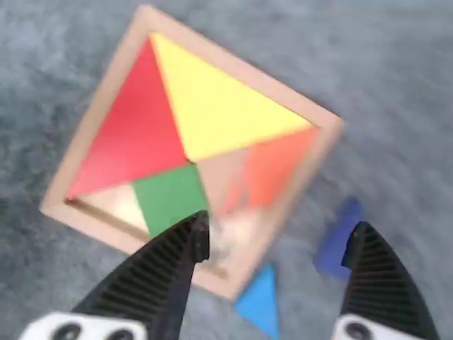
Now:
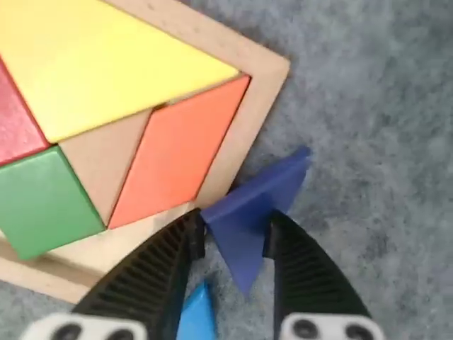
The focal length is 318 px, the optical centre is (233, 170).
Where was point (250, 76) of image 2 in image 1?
[321, 128]
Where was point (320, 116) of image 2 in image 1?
[360, 154]
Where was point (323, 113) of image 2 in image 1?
[361, 152]
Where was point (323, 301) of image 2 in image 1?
on the gripper
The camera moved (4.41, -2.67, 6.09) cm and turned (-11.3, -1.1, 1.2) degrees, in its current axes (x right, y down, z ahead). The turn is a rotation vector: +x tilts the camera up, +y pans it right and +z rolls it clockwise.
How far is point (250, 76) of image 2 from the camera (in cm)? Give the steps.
In image 1: (321, 128)
Lens distortion: small
With the camera's turn undone = (321, 128) rotated by (11.3, 1.1, -1.2) degrees = (330, 59)
Shift in x = 330 − 250 = 80 px
Pixels from centre = 330 − 233 = 97 px
Depth = (focal length × move right − pixels from centre × move ahead) / shift = (318 × 4.41 − 97 × 6.09) / 80 = (1402.38 − 590.73) / 80 = 811.65 / 80 = 10.1 cm
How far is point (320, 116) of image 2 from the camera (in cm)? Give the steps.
In image 1: (360, 154)
Lens distortion: small
With the camera's turn undone = (360, 154) rotated by (11.3, 1.1, -1.2) degrees = (370, 86)
Shift in x = 370 − 320 = 50 px
Pixels from centre = 370 − 233 = 137 px
Depth = (focal length × move right − pixels from centre × move ahead) / shift = (318 × 4.41 − 137 × 6.09) / 50 = (1402.38 − 834.33) / 50 = 568.05 / 50 = 11.4 cm
